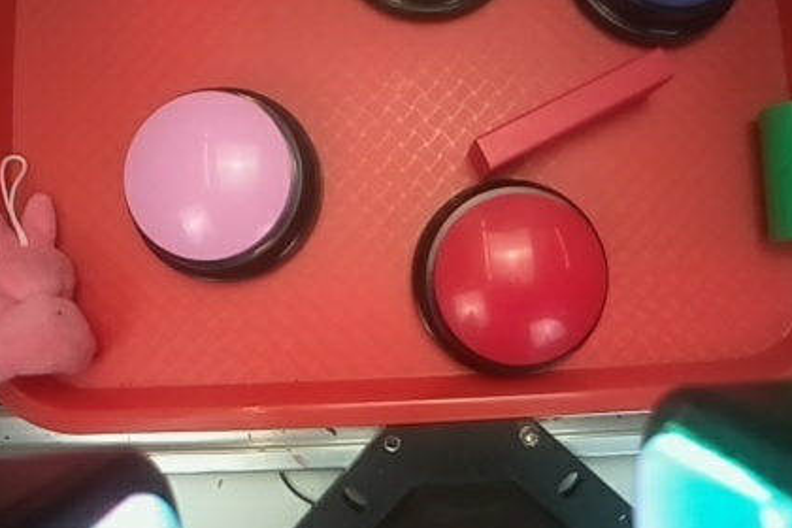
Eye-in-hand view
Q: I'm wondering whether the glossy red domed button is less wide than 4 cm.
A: Nope.
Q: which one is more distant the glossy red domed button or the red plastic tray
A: The red plastic tray.
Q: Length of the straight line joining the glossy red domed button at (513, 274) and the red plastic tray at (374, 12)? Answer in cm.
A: About 14.4 cm.
